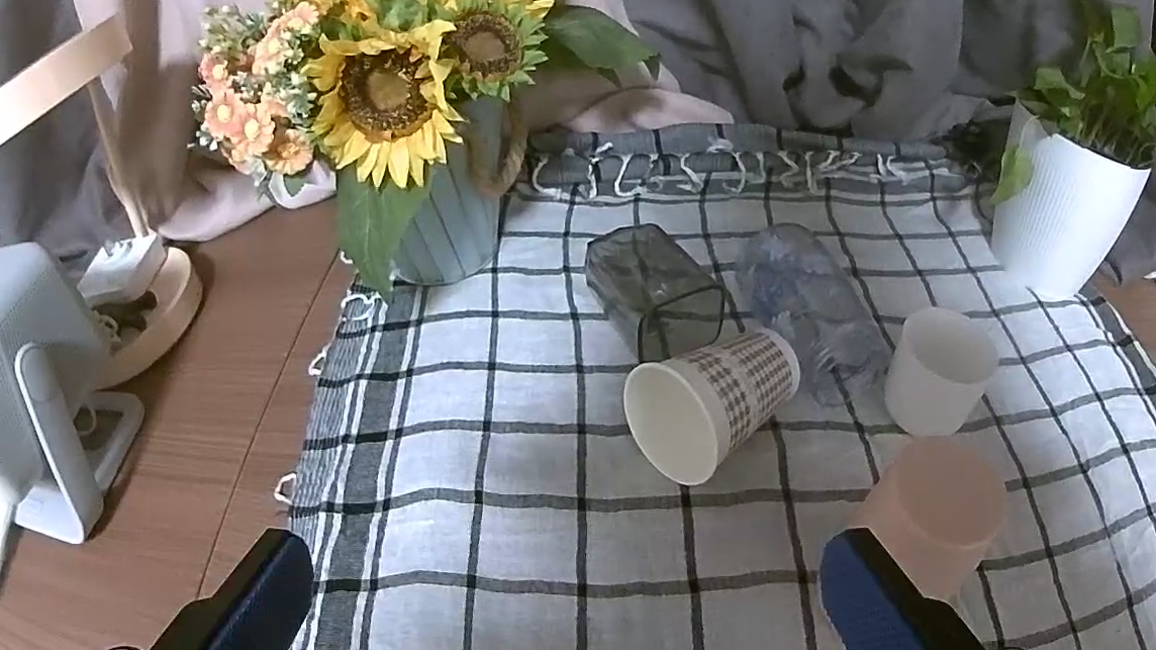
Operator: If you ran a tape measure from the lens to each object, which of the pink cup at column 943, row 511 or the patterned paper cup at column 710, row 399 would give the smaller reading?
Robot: the pink cup
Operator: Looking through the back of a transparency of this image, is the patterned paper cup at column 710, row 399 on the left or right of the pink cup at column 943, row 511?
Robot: right
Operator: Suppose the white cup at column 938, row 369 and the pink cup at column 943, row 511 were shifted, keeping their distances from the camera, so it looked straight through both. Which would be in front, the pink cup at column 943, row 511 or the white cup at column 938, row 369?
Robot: the pink cup
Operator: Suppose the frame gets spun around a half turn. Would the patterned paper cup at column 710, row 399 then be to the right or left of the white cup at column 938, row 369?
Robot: right
